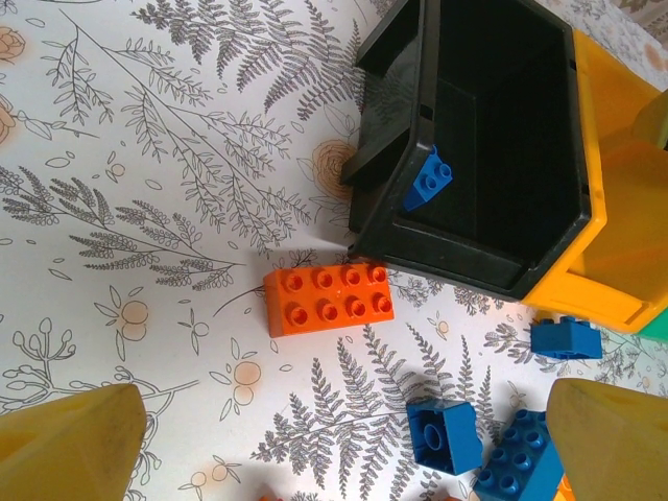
How far apart are the jaw tips and the black container located at [472, 77] (m)?
=> 0.286
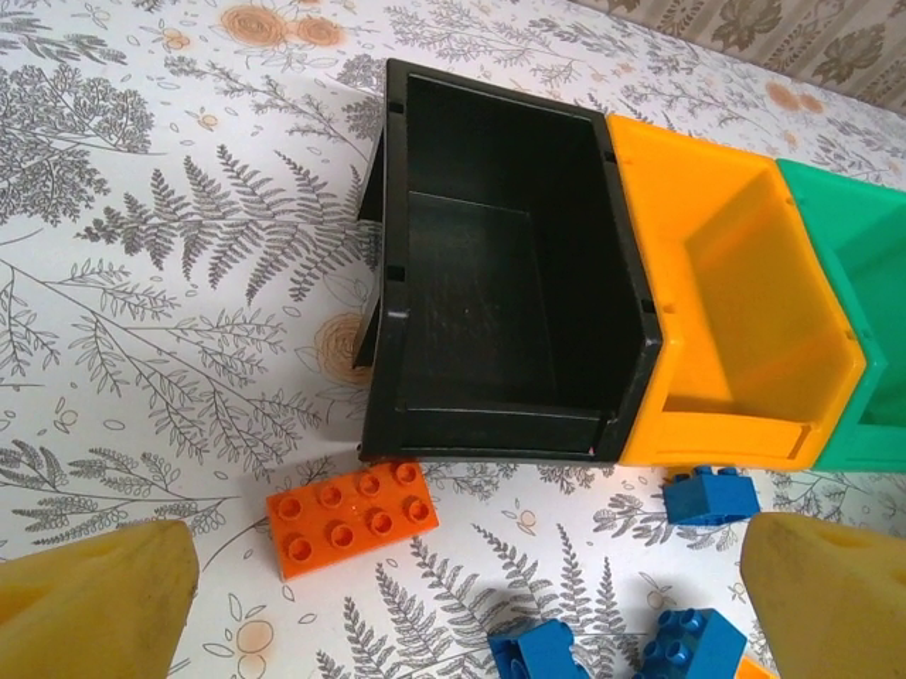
How far apart are the jaw tips and the black container located at [511, 331] (m)?
=> 0.218
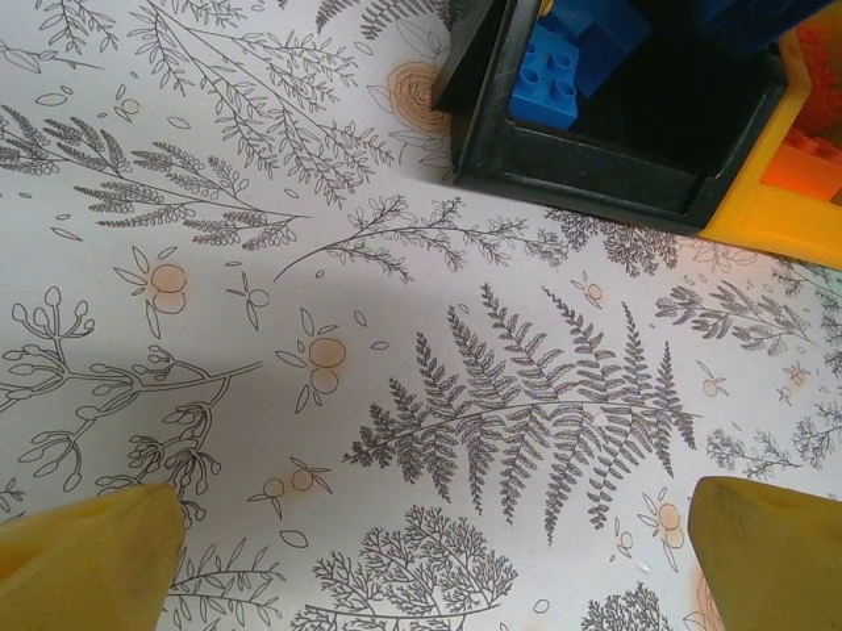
How far apart are the jaw tips and the blue brick located at [545, 92] (m)?
=> 0.165
